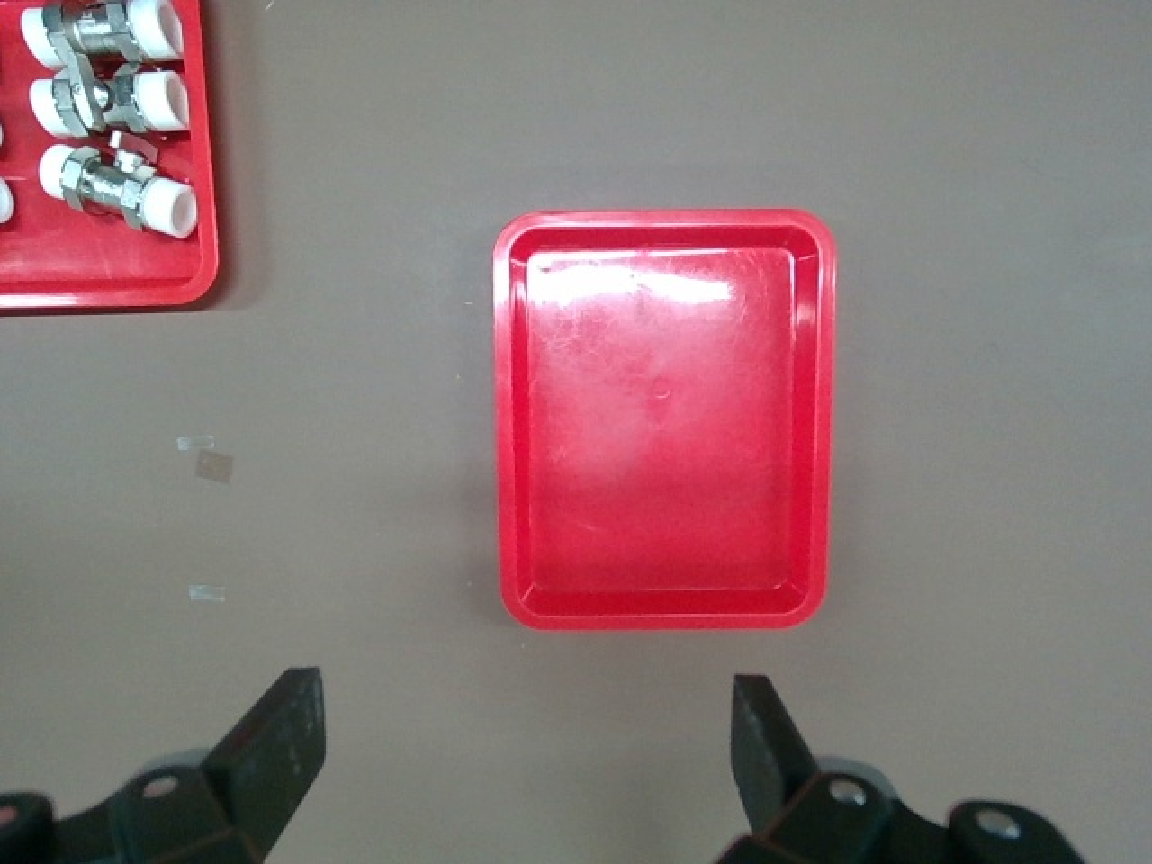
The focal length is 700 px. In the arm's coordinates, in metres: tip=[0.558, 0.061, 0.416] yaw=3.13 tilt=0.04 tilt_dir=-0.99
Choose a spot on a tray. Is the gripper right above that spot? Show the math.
Tray: at (666, 333)
Going straight down, the gripper lands at: (574, 466)
Gap right in the image ~ 0.077 m
Gap up in the image ~ 0.107 m
Image right, in the arm's axes = (cos(yaw), sin(yaw)) = (cos(3.13), sin(3.13)) = (-1.000, 0.012)
Image up, in the arm's axes = (-sin(yaw), cos(yaw)) = (-0.012, -1.000)
Move = gap right * image right + gap up * image up = 0.077 * (-1.000, 0.012) + 0.107 * (-0.012, -1.000) = (-0.078, -0.106) m
Target = tip + move = (0.558, 0.061) + (-0.078, -0.106) = (0.480, -0.045) m
Length of the move = sqrt((-0.078)**2 + (-0.106)**2) = 0.132 m
Lined up (within 0.02 m)? 0.132 >= 0.02, so no
